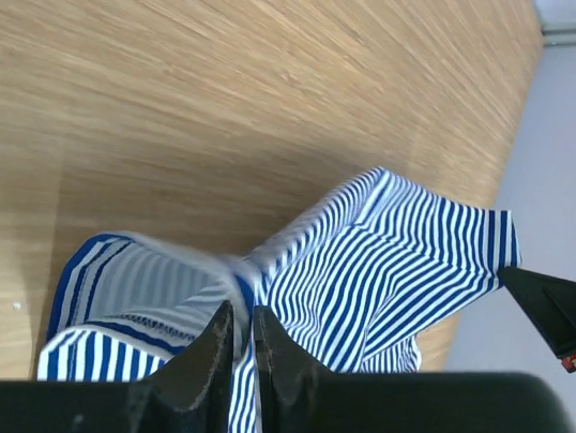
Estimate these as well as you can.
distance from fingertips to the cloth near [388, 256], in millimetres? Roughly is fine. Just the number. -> 245
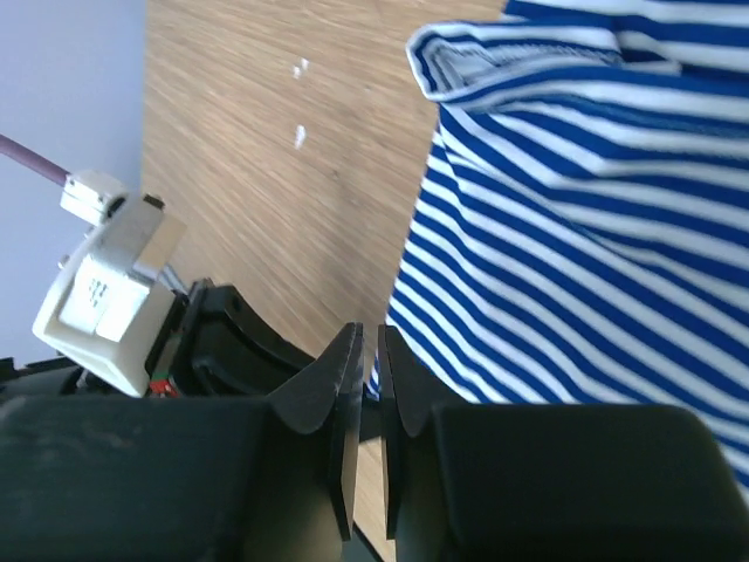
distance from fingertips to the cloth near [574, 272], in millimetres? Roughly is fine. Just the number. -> 77
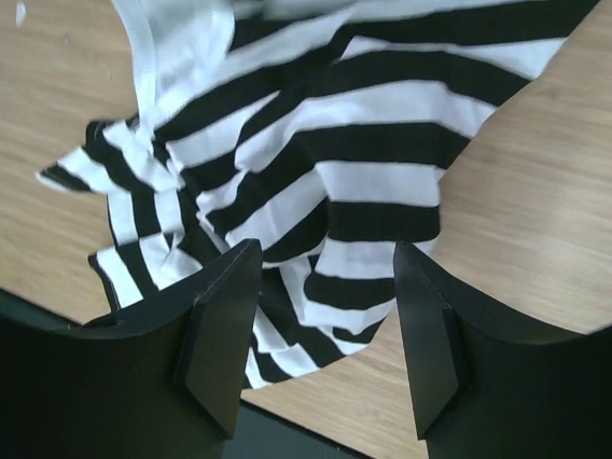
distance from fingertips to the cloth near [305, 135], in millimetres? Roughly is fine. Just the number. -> 80
